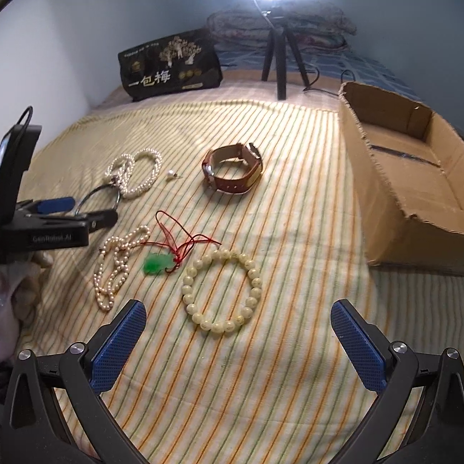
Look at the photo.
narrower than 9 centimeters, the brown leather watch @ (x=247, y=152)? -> Yep.
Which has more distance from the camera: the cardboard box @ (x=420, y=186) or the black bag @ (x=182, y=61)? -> It would be the black bag.
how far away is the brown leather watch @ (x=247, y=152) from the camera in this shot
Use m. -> I'd say 0.21 meters.
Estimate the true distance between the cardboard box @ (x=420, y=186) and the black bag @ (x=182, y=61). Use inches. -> It comes to 19 inches.
